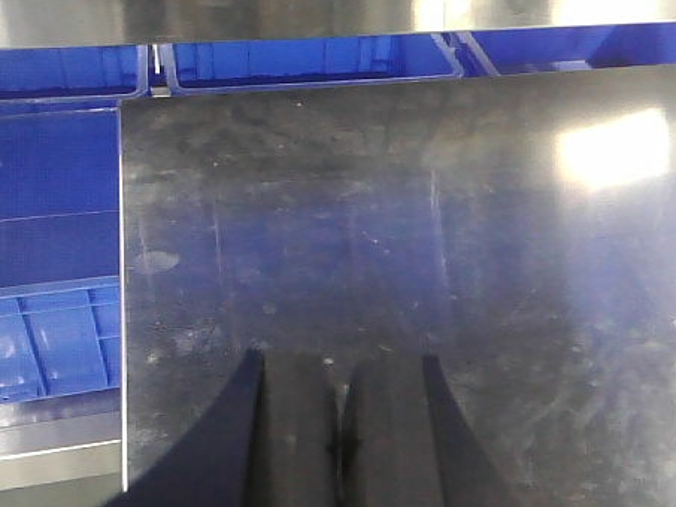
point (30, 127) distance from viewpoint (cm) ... 91.2
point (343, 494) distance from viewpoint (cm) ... 9.1
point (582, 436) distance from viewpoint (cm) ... 33.6
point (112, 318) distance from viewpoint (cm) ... 73.6
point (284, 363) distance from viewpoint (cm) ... 11.6
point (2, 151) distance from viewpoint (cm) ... 92.4
